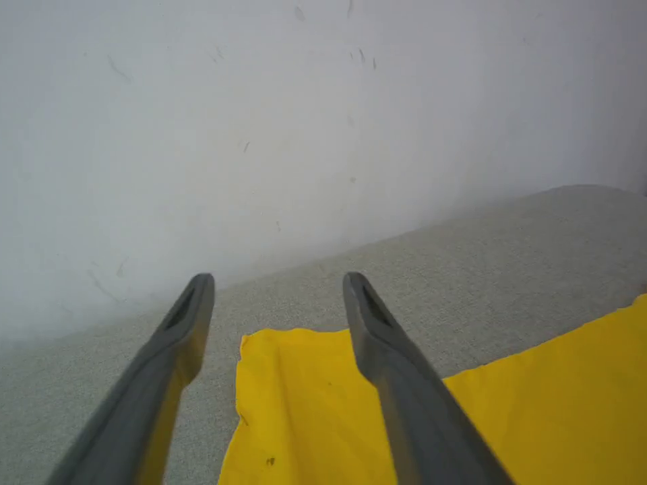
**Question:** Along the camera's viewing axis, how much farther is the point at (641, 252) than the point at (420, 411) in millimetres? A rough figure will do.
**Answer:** approx. 332 mm

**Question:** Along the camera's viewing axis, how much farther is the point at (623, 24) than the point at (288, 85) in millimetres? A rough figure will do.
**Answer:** approx. 143 mm

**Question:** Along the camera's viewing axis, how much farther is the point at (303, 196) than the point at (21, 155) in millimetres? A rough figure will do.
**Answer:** approx. 164 mm

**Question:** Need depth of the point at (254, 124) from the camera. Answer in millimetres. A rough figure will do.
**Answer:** approx. 400 mm

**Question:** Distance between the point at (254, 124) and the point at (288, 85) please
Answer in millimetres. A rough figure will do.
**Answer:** approx. 61 mm

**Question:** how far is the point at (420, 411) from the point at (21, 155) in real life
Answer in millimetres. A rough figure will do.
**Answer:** approx. 446 mm

